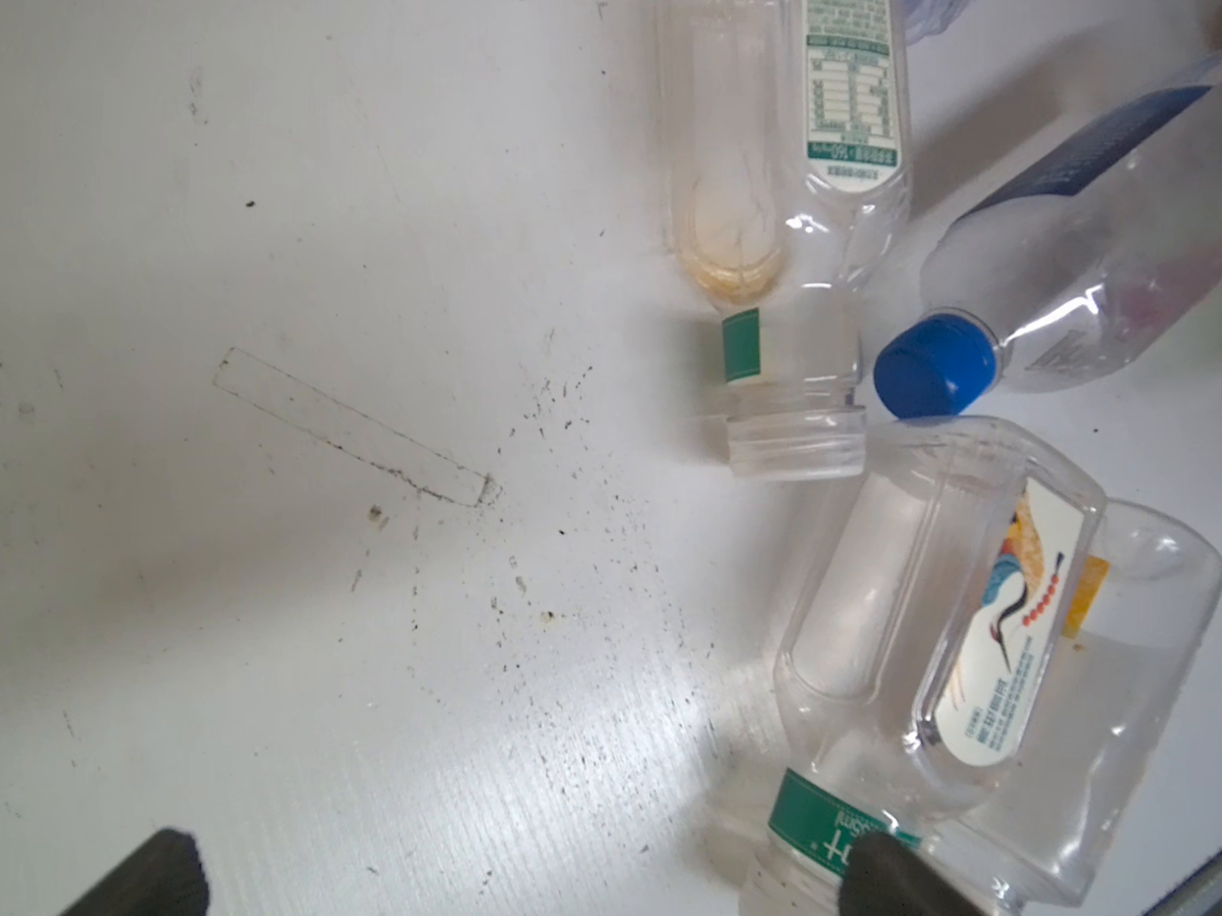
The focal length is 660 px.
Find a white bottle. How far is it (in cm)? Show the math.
Position in the image: (1080, 261)
Endpoints: (1042, 158), (1167, 328)
Size in the image = sqrt((1167 - 1042)**2 + (328 - 158)**2) = 211 px
Actual size ~ 6.4 cm
Distance from the camera = focal length * actual size / size in the image = 660 * 6.4 / 211 = 20.0 cm
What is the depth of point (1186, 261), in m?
0.207
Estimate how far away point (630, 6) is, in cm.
22.2
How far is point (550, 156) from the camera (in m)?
0.214
